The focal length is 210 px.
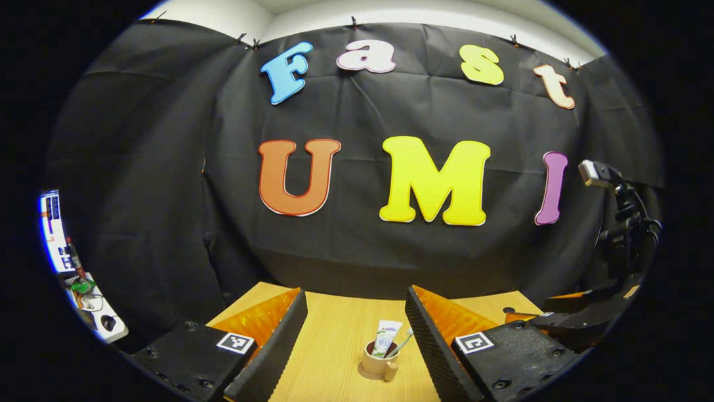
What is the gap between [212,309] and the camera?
67.1 centimetres

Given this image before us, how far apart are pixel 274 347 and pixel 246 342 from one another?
1.6 cm

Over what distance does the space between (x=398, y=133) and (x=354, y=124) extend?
152 millimetres

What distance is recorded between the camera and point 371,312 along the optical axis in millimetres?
597

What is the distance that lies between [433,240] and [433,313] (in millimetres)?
566

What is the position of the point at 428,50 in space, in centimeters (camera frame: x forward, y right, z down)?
(59.5, 27.9, -68.2)

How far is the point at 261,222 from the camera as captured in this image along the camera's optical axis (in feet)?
2.264

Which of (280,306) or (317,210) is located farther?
(317,210)

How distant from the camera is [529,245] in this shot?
57.7 cm

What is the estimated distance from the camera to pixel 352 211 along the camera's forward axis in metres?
0.659

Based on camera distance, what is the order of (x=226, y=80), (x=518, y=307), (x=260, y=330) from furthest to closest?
(x=226, y=80) → (x=518, y=307) → (x=260, y=330)

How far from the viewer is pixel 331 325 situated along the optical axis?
51.4cm

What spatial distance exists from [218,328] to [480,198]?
699 mm

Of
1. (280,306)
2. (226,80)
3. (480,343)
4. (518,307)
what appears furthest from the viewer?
(226,80)

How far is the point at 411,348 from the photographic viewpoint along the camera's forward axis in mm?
414

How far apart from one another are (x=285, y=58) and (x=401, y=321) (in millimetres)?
1238

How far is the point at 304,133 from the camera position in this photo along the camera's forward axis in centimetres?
68.5

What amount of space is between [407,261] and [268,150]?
2.133 ft

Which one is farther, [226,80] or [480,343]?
[226,80]

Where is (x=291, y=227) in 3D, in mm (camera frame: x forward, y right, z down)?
(680, -221, 101)

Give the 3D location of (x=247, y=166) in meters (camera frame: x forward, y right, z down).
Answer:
(0.692, -0.406, -0.146)

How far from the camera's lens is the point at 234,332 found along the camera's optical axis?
74 mm

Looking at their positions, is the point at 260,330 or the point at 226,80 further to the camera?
the point at 226,80
